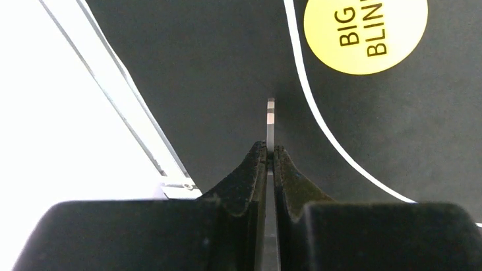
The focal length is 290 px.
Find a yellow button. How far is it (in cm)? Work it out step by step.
Pixel: (366, 10)
Edges: (304, 16), (426, 16)
Size in pixels = 426 - 304 = 122 px
Real size ≈ 5.0 cm
Depth = focal length * real size / size in pixels = 290 * 5.0 / 122 = 11.9 cm
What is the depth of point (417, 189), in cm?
19.2
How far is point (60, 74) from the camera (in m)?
0.21
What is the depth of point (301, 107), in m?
0.17
